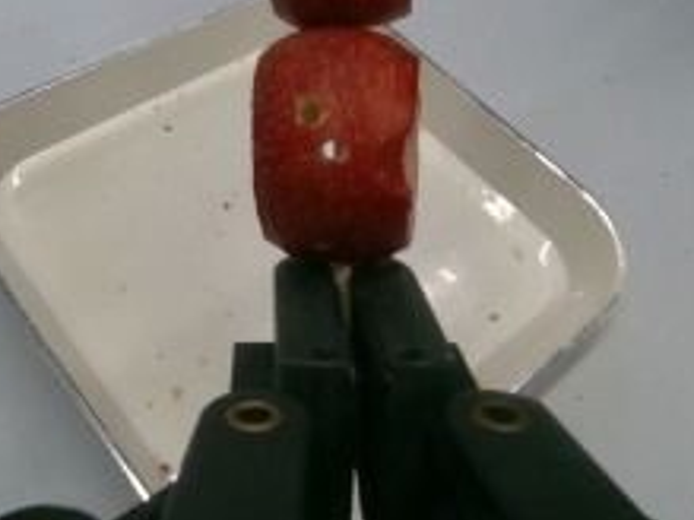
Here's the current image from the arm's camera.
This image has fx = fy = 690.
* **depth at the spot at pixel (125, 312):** 7.0 inches
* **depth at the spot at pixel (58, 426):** 6.3 inches
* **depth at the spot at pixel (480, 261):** 8.3 inches
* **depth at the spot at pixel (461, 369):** 3.1 inches
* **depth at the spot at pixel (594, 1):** 11.9 inches
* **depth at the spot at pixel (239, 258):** 7.6 inches
